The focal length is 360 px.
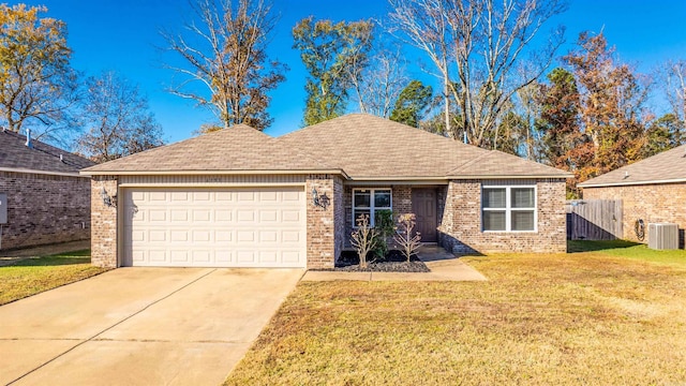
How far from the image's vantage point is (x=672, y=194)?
12.7m

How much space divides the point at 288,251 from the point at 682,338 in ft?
23.9

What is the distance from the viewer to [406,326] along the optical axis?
499 centimetres

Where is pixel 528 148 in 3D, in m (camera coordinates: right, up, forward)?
(15.07, 3.61, 29.31)

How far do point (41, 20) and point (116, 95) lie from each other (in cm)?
590

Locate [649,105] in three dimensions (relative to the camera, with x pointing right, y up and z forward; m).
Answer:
(20.30, 5.79, 23.98)

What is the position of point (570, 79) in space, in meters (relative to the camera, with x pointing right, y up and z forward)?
(16.03, 7.96, 25.45)

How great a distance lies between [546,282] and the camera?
24.7 feet

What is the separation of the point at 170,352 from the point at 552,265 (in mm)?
9061

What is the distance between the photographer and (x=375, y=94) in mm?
29359

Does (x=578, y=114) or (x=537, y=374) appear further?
(x=578, y=114)

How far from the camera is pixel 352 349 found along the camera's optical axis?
4266 millimetres

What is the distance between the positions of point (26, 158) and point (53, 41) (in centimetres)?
1564

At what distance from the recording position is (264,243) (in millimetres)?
9188

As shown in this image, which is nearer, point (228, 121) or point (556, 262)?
point (556, 262)

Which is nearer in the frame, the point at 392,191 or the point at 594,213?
the point at 392,191

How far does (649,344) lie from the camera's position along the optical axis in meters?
4.38

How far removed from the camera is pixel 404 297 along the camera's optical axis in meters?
6.43

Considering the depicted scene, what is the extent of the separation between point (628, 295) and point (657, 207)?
30.7ft

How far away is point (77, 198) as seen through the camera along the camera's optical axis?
1506 centimetres

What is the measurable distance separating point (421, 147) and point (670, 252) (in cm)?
866

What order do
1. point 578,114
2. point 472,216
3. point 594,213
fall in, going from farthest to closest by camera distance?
point 578,114 → point 594,213 → point 472,216

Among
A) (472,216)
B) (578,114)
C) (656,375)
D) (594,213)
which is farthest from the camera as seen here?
(578,114)
